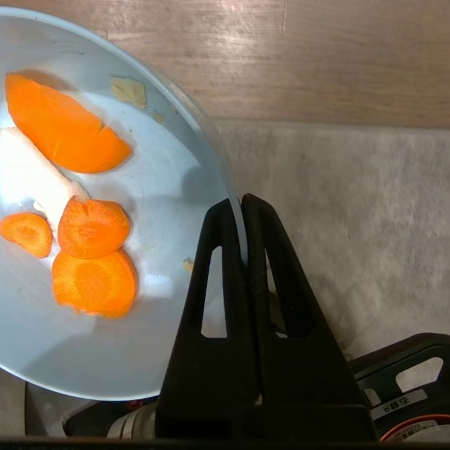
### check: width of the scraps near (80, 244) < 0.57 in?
no

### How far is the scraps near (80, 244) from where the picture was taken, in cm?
14.3 cm

